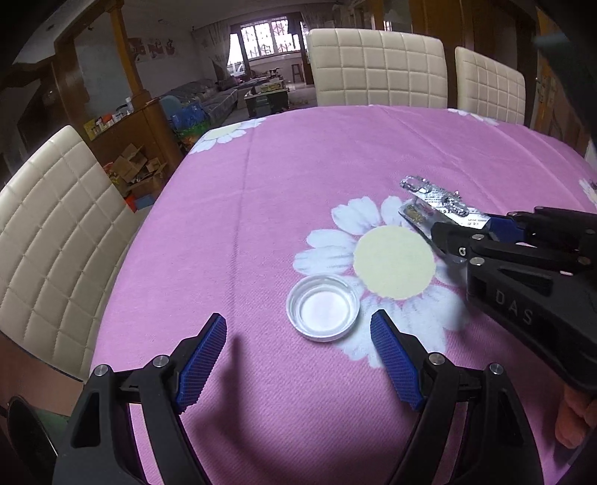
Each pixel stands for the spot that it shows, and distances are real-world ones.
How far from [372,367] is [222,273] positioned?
0.392 feet

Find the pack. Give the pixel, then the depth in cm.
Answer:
(435,200), 13.3 cm

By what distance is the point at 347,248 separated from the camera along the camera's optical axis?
16.0cm

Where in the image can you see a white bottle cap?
(323, 308)

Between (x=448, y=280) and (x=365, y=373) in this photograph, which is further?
(x=448, y=280)

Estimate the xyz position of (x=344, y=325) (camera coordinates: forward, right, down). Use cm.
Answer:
(12.2, 2.5, 4.1)

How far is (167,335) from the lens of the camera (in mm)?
134

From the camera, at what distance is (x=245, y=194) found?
223mm

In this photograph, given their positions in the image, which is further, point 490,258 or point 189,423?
point 189,423

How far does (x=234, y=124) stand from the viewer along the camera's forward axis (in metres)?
0.41

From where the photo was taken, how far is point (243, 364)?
11.8 centimetres

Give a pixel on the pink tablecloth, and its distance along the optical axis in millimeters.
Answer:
(299, 168), 241 millimeters

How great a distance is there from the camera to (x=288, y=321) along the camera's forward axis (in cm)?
13.2

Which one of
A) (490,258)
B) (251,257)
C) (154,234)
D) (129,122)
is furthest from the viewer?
(129,122)

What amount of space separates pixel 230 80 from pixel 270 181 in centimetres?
560.1

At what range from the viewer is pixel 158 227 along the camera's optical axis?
219 millimetres

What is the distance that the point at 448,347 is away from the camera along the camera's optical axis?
103 millimetres

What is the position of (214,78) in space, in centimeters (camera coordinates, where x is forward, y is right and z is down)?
(393.9, -197.4, -409.4)

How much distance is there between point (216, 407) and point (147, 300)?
0.11m

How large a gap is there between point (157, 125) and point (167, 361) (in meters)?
2.20
